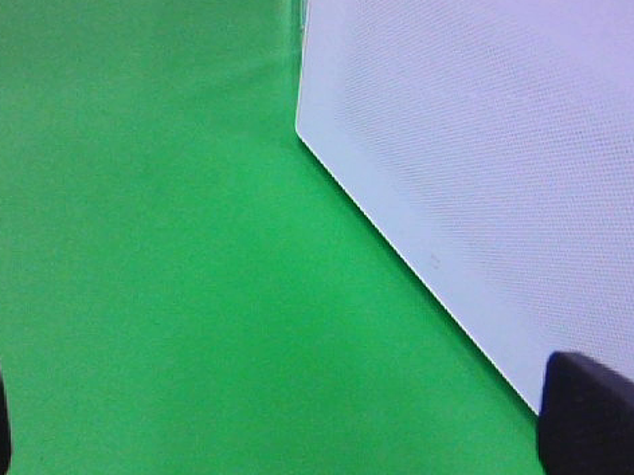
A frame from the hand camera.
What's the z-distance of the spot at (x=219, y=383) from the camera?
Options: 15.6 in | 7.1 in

15.6 in

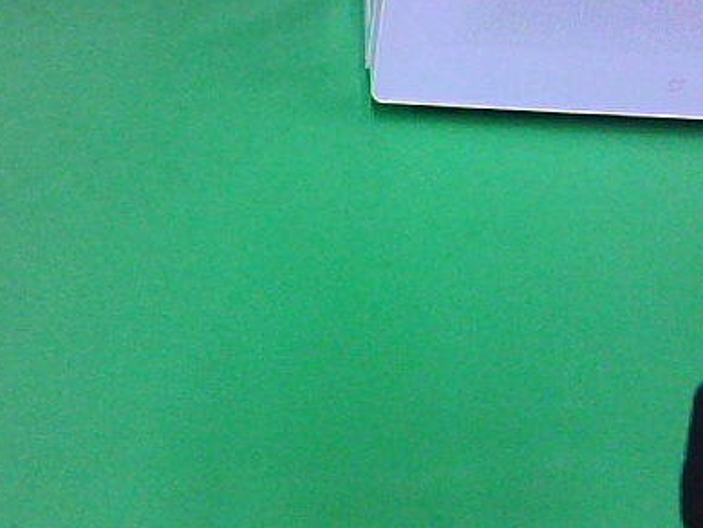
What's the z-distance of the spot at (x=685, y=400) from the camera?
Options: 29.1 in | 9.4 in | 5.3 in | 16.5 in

16.5 in

